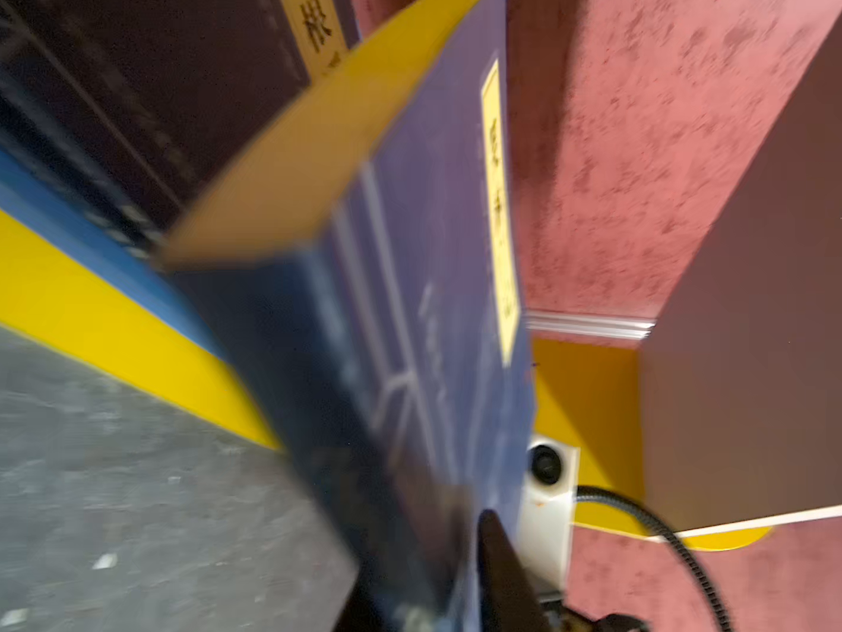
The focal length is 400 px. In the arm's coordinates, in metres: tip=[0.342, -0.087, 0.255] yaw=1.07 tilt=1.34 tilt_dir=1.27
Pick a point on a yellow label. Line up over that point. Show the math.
Yellow label: pixel (498, 183)
Spot straight below the gripper: left of the image
Offset right in the image ≈ 0.048 m
Offset up in the image ≈ 0.074 m
Image right, in the arm's axes = (cos(yaw), sin(yaw)) = (cos(1.07), sin(1.07)) = (0.480, 0.877)
Image up, in the arm's axes = (-sin(yaw), cos(yaw)) = (-0.877, 0.480)
Move = offset right * image right + offset up * image up = 0.048 * (0.480, 0.877) + 0.074 * (-0.877, 0.480) = (-0.042, 0.078) m
Target = tip + move = (0.342, -0.087) + (-0.042, 0.078) = (0.300, -0.009) m
Length of the move = sqrt((-0.042)^2 + 0.078^2) = 0.089 m
Already lined up (within 0.02 m)? 0.089 >= 0.02, so no
